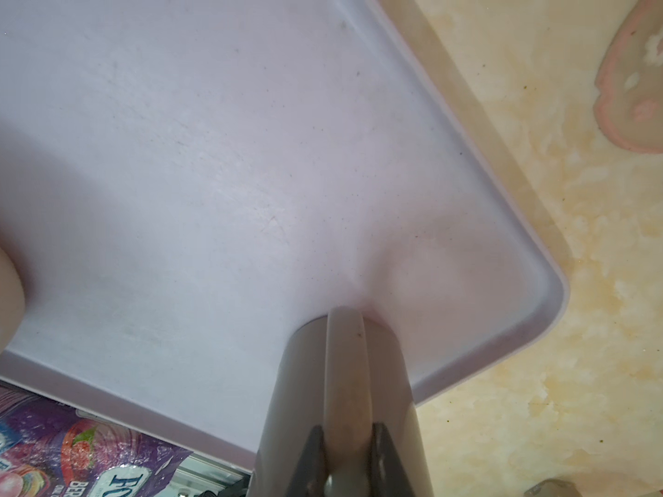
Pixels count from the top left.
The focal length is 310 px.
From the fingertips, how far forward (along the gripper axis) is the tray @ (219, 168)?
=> About 74 mm.
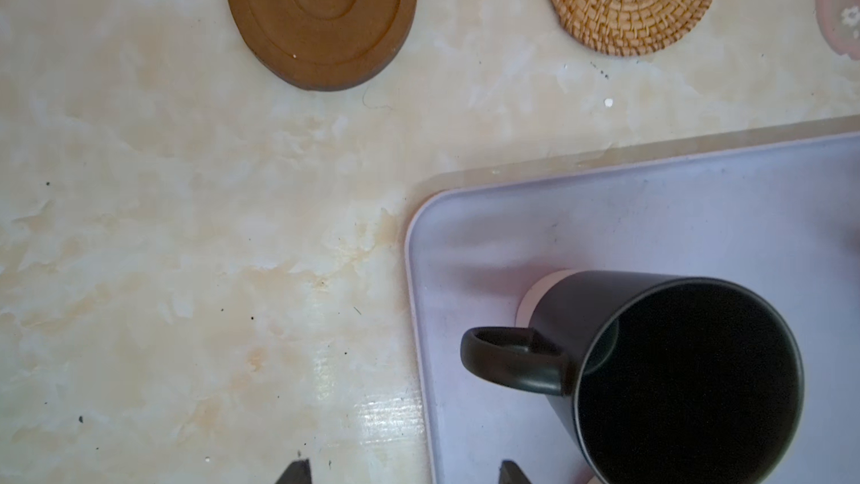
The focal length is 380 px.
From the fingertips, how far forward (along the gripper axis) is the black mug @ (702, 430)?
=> About 58 mm.
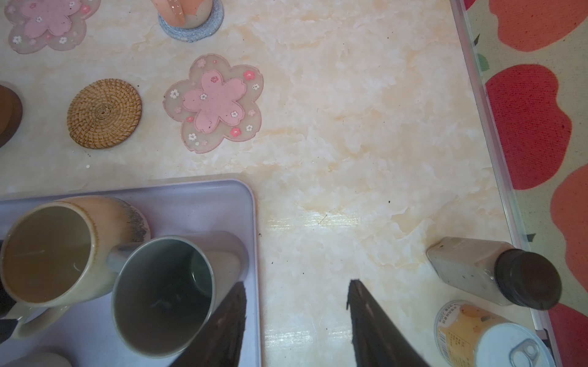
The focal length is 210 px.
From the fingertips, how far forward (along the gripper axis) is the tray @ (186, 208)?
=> About 173 mm.
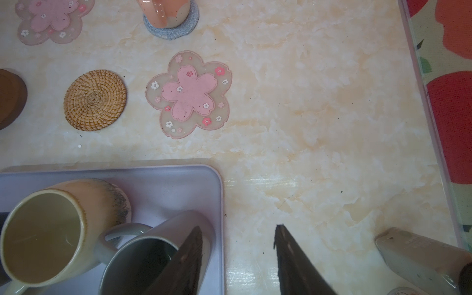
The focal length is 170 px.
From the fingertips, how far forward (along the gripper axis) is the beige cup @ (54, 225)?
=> About 79 mm.
